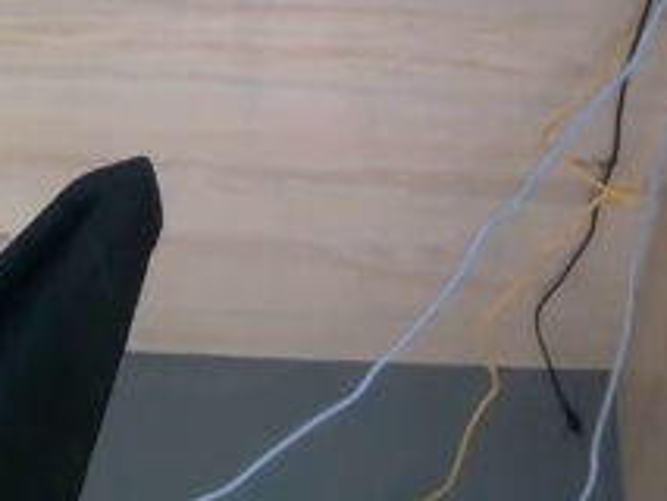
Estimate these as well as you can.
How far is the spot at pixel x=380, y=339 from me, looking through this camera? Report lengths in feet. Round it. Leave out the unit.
4
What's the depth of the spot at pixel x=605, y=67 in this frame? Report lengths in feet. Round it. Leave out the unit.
3
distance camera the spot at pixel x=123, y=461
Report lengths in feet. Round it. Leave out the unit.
4
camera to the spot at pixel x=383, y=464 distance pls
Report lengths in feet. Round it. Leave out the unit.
4
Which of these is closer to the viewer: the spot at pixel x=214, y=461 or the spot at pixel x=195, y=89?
spot at pixel x=195, y=89
